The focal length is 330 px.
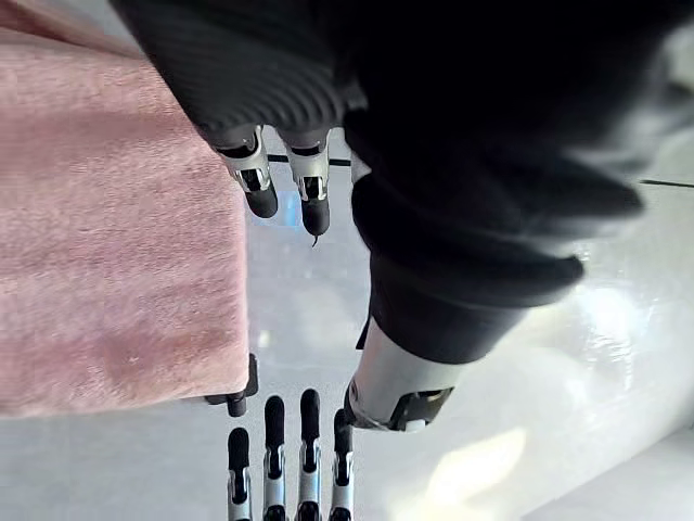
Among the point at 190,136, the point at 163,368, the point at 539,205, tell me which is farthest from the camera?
the point at 163,368

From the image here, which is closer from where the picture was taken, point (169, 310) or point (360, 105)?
point (360, 105)

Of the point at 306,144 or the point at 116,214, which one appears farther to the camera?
the point at 116,214

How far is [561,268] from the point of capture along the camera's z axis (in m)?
0.06

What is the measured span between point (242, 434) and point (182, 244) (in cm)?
13.4

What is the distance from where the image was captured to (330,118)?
81 mm

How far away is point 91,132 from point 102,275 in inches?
3.62

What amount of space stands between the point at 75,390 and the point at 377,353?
0.861 ft

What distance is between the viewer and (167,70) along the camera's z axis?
71 mm

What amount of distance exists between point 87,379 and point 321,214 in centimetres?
20.9

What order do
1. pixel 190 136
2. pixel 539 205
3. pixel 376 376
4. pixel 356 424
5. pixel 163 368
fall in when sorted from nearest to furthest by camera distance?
pixel 539 205, pixel 376 376, pixel 356 424, pixel 190 136, pixel 163 368

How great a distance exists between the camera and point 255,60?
2.66 inches

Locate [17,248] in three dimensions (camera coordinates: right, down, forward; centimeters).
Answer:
(-20.5, -1.4, 19.8)

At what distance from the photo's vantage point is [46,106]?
0.556 feet

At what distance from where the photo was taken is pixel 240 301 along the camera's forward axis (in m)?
0.27

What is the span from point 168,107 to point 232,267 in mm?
112

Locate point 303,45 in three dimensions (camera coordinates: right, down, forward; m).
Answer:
(-0.010, -0.042, 0.061)

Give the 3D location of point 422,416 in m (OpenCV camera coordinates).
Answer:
(0.022, 0.047, 0.107)

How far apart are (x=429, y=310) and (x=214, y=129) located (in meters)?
0.08

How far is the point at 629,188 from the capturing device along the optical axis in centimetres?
5.4

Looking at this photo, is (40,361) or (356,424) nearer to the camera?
(356,424)

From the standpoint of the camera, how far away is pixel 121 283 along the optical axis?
0.23 metres

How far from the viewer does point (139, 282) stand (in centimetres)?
23.2
